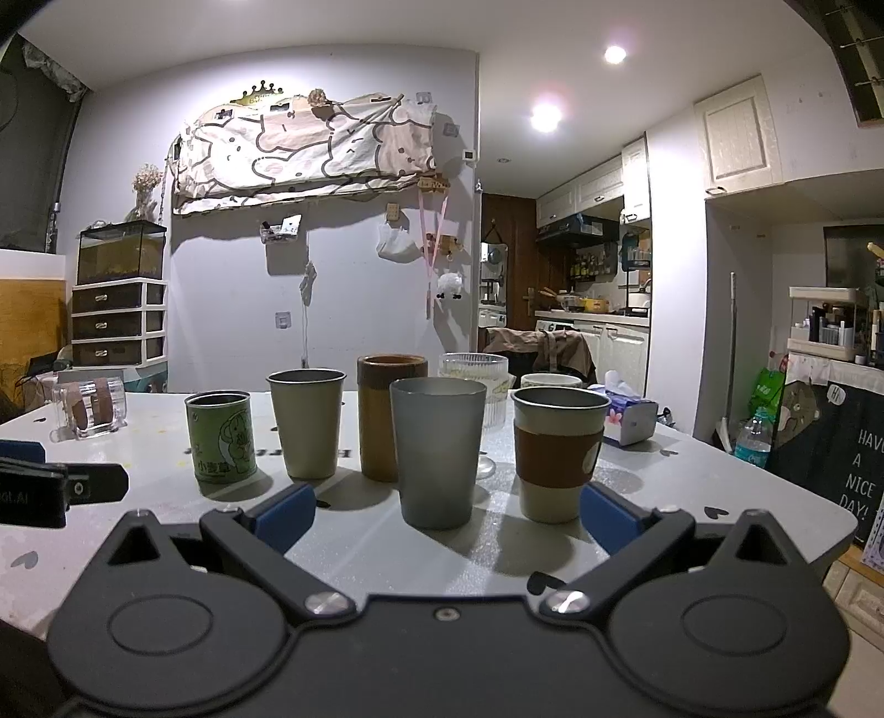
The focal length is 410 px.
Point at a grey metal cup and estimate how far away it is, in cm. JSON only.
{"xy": [437, 412], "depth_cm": 29.9}
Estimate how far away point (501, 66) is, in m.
1.399
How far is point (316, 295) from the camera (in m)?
1.366
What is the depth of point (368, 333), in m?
1.424
